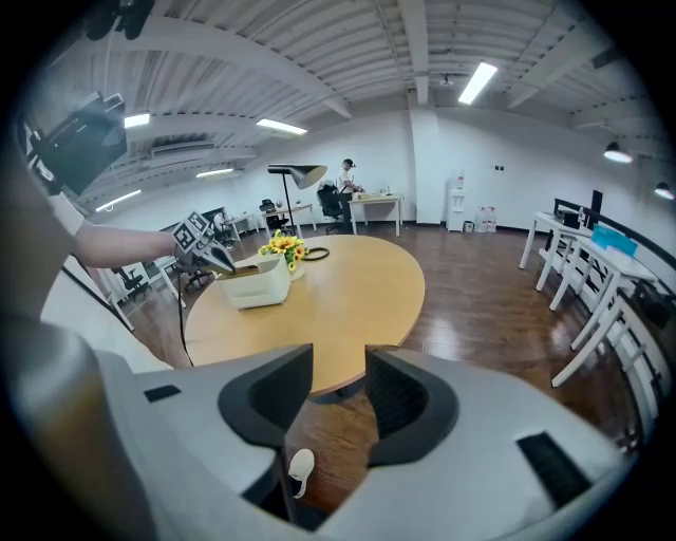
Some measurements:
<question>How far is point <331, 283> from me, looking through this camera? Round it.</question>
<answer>55 centimetres</answer>
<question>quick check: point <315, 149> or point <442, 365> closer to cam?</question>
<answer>Point <442, 365></answer>
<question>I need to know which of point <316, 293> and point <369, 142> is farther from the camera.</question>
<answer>Point <369, 142></answer>
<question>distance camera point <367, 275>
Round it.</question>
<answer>56 centimetres</answer>
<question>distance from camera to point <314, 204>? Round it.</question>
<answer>436 centimetres</answer>
